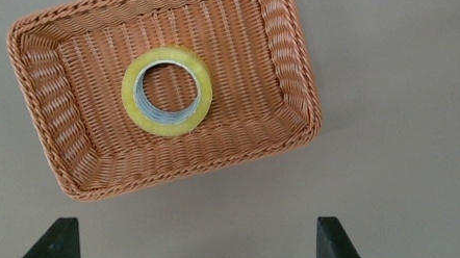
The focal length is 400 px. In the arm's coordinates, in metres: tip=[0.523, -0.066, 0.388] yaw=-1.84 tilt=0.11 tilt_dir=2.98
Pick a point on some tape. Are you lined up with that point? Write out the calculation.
Tape: pixel (160, 122)
Spot straight below the gripper: (213, 65)
Gap right in the image ≈ -0.067 m
Gap up in the image ≈ -0.063 m
Image right, in the arm's axes = (cos(yaw), sin(yaw)) = (cos(-1.84), sin(-1.84)) = (-0.266, -0.964)
Image up, in the arm's axes = (-sin(yaw), cos(yaw)) = (0.964, -0.266)
Move = gap right × image right + gap up × image up = -0.067 × (-0.266, -0.964) + (-0.063) × (0.964, -0.266) = (-0.043, 0.081) m
New position = tip + move = (0.523, -0.066) + (-0.043, 0.081) = (0.480, 0.015) m
Length of the move = √((-0.043)² + 0.081²) = 0.092 m
Lined up (within 0.02 m)? 0.092 ≥ 0.02, so no
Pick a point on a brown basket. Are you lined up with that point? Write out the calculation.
Brown basket: pixel (227, 9)
Spot straight below the gripper: (213, 65)
Gap right in the image ≈ 0.019 m
Gap up in the image ≈ 0.073 m
Image right, in the arm's axes = (cos(yaw), sin(yaw)) = (cos(-1.84), sin(-1.84)) = (-0.266, -0.964)
Image up, in the arm's axes = (-sin(yaw), cos(yaw)) = (0.964, -0.266)
Move = gap right × image right + gap up × image up = 0.019 × (-0.266, -0.964) + 0.073 × (0.964, -0.266) = (0.065, -0.038) m
New position = tip + move = (0.523, -0.066) + (0.065, -0.038) = (0.588, -0.104) m
Length of the move = √(0.065² + (-0.038)²) = 0.075 m
Lined up (within 0.02 m)? 0.075 ≥ 0.02, so no
